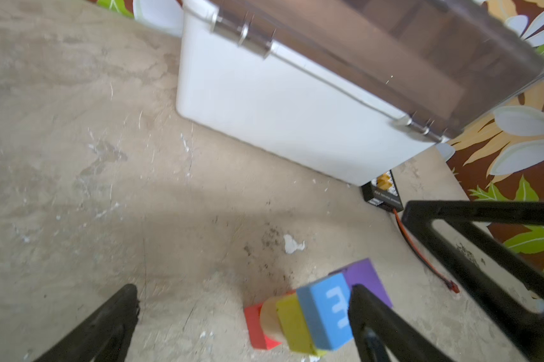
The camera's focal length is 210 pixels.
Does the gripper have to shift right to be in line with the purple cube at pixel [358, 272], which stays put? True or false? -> true
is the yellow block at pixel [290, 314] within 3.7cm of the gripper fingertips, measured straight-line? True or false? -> false
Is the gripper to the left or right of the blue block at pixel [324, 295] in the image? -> left
